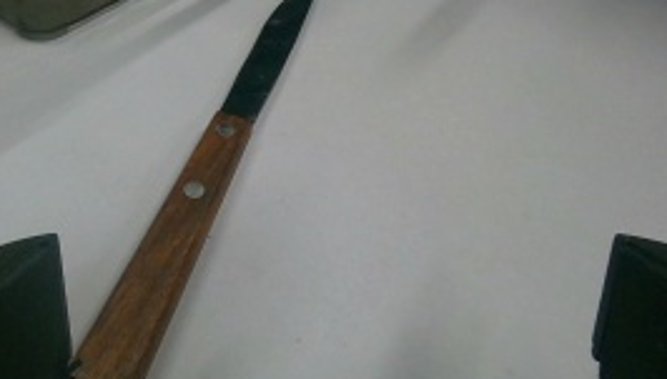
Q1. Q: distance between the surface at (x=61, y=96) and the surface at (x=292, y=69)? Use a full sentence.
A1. The direct distance between the surface at (x=61, y=96) and the surface at (x=292, y=69) works out to 0.087 m.

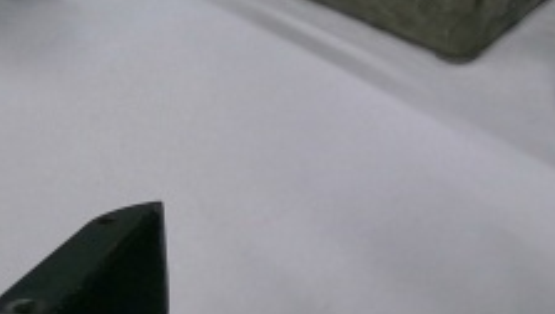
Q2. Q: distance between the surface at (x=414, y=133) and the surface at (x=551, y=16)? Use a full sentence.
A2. The direct distance between the surface at (x=414, y=133) and the surface at (x=551, y=16) works out to 0.095 m.

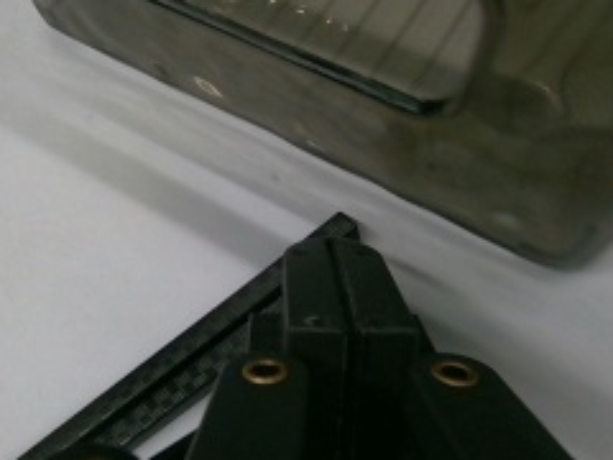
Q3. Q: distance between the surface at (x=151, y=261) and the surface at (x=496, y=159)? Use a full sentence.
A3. The direct distance between the surface at (x=151, y=261) and the surface at (x=496, y=159) works out to 0.072 m.

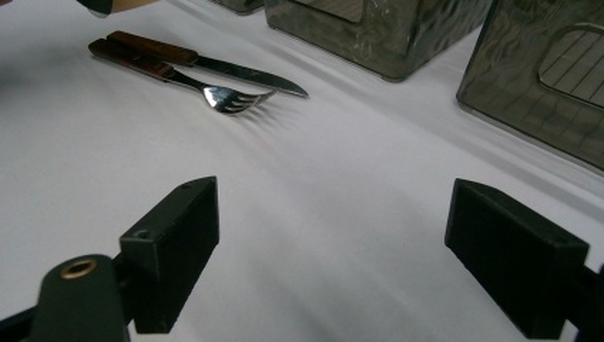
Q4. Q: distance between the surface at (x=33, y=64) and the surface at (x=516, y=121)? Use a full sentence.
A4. The direct distance between the surface at (x=33, y=64) and the surface at (x=516, y=121) works out to 0.380 m.

